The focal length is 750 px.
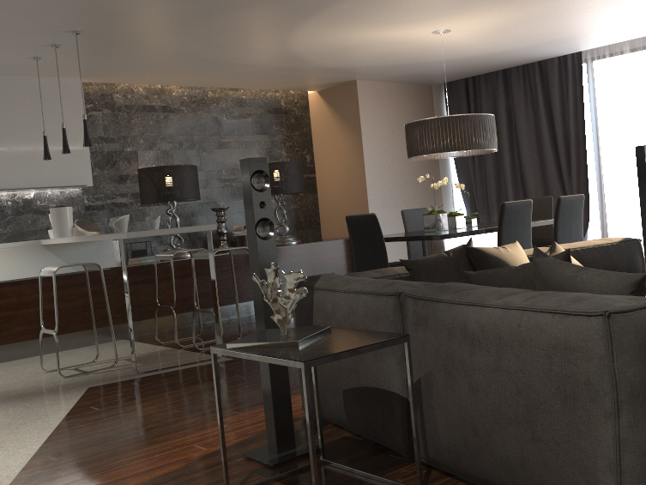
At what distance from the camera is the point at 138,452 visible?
358 cm

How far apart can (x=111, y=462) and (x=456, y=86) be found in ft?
24.0

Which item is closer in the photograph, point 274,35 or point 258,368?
point 258,368

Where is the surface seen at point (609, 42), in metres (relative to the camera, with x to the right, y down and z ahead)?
(2.98, -2.08, 7.54)

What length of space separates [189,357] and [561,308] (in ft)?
13.9

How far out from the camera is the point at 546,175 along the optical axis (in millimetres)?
8675

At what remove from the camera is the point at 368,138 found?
28.7ft

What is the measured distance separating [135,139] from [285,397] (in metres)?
5.48

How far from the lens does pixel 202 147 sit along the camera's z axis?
28.2 feet

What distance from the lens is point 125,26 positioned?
566cm

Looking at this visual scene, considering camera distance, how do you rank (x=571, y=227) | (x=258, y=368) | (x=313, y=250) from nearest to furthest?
(x=258, y=368) < (x=571, y=227) < (x=313, y=250)

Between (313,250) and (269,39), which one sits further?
(313,250)

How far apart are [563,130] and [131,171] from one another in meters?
4.80

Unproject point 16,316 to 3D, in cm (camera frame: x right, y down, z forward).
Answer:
(-258, 62, 676)

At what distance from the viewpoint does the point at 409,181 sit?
9.20m

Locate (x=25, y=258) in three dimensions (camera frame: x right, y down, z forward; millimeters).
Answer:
(-2537, 135, 6807)

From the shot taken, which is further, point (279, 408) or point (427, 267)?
point (427, 267)

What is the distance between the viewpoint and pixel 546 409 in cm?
217

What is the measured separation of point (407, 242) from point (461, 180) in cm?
263

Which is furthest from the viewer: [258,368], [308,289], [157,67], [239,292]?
[239,292]

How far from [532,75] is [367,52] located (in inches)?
99.9

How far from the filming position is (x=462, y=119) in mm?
6168

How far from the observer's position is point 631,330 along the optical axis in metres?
1.98
